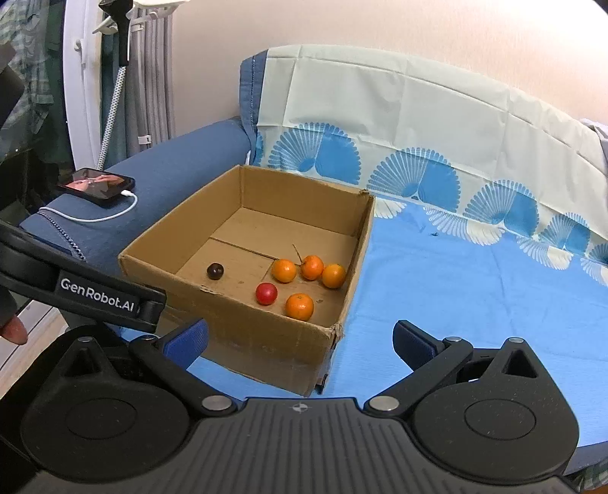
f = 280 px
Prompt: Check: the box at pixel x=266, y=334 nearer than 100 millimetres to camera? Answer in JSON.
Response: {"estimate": false}

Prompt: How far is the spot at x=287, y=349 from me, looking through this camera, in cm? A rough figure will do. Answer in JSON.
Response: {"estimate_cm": 28}

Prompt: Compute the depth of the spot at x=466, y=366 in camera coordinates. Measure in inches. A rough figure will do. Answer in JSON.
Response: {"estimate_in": 3}

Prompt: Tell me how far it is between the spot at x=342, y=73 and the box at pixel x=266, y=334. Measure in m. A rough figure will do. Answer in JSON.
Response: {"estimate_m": 0.70}

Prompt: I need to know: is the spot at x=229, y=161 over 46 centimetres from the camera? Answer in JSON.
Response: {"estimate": true}

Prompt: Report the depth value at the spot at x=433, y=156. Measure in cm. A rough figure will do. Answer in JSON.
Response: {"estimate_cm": 69}

